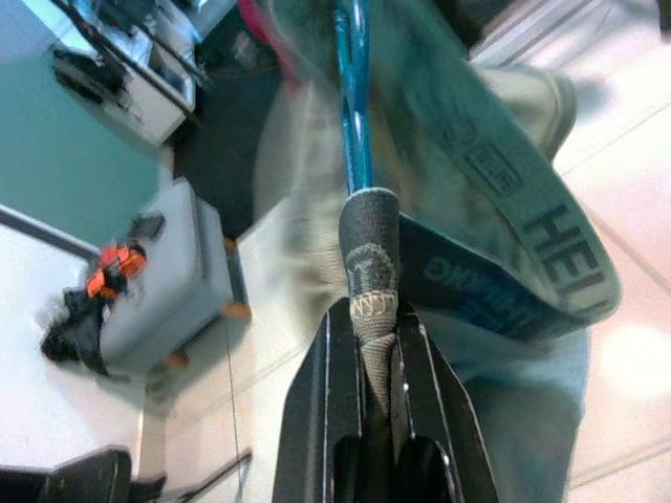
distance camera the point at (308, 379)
7.8cm
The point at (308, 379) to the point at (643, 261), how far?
98.0cm
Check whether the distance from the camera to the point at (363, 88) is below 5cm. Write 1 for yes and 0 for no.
0
